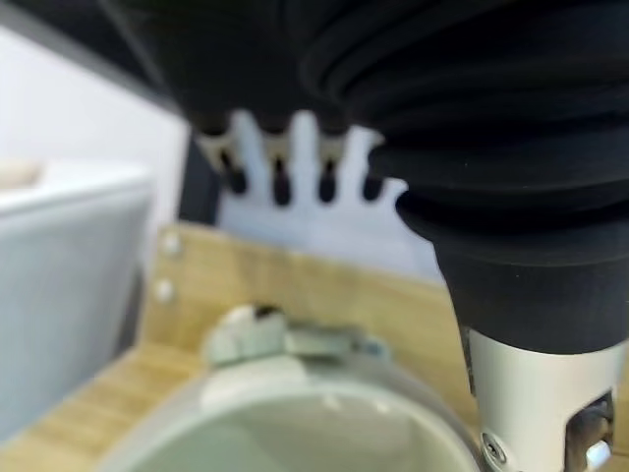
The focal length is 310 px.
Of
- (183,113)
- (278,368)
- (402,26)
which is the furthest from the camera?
(278,368)

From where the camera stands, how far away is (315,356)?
159 mm

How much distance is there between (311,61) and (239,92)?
3.5 centimetres

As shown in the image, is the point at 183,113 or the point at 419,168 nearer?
the point at 419,168

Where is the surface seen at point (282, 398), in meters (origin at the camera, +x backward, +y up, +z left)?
(-0.149, -0.070, 0.019)

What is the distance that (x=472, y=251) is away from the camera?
69mm

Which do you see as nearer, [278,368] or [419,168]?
[419,168]

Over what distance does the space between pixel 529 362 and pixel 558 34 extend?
0.256ft

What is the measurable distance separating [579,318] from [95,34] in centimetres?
22.9

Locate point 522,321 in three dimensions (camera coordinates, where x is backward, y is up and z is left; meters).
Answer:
(-0.081, -0.018, -0.053)

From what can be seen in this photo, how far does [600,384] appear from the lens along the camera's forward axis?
8.6cm

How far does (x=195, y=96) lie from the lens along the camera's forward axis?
0.095 metres

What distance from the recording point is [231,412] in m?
0.150

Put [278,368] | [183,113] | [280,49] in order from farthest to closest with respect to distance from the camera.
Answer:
[278,368]
[183,113]
[280,49]

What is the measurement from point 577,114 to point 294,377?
0.448ft

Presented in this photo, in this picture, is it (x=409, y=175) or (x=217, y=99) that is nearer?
(x=409, y=175)

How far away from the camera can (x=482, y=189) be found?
0.060 m

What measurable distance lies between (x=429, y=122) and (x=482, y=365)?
7.7 centimetres

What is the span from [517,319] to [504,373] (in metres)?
0.022

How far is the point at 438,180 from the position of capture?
0.064 m

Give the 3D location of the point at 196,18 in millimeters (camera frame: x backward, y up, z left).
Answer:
(-69, 53, 28)

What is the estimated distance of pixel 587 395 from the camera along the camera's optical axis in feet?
0.287

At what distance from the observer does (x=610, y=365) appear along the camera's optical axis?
8.4cm
